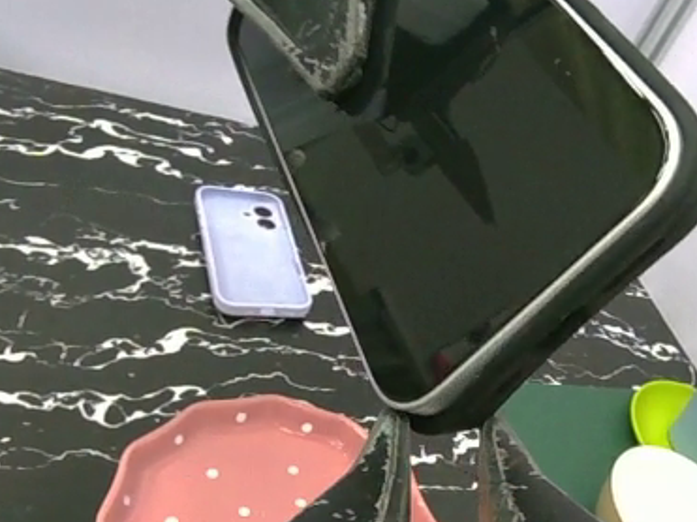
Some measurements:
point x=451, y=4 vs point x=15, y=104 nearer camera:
point x=451, y=4
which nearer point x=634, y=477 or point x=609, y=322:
point x=634, y=477
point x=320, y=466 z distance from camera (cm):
48
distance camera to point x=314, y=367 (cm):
56
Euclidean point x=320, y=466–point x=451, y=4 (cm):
38
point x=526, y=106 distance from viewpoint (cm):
12
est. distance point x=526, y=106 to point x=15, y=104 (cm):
65
